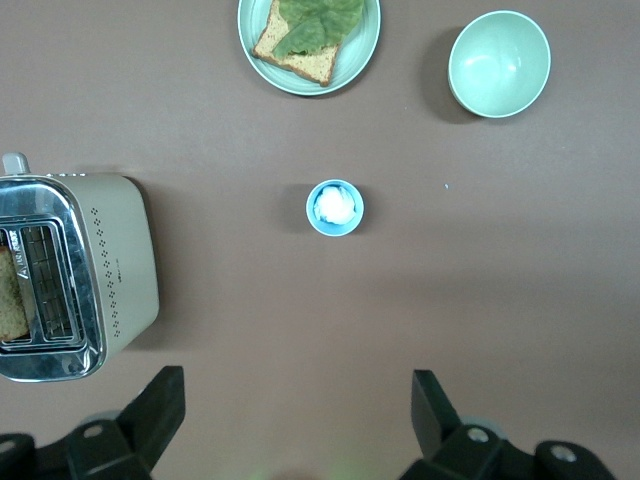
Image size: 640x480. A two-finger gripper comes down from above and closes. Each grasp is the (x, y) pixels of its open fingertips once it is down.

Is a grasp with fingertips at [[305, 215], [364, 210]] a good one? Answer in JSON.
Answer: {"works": true}

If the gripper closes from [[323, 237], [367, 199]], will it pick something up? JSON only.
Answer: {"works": true}

